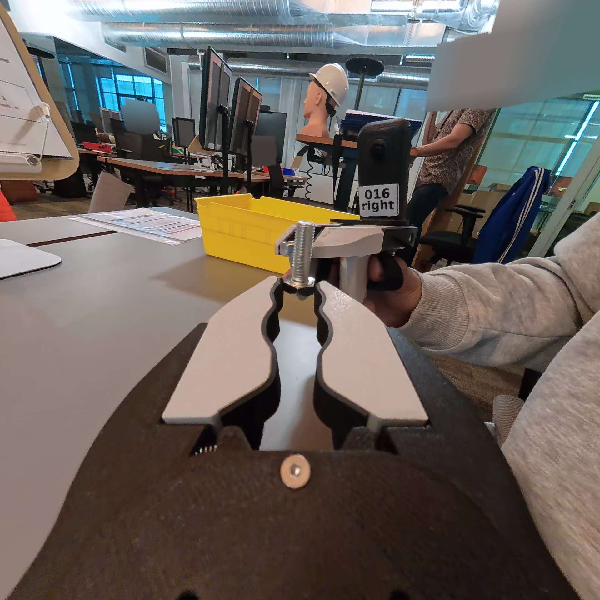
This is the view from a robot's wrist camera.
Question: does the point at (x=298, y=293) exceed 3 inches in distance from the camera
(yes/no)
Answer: yes

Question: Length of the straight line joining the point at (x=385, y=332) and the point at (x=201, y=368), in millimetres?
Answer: 63 millimetres

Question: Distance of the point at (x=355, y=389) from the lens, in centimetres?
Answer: 7.1 centimetres

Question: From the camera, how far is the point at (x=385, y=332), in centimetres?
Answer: 9.1 centimetres

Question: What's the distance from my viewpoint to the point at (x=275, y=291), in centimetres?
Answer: 12.0 centimetres

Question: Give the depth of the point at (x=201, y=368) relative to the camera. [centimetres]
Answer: 7.7 centimetres

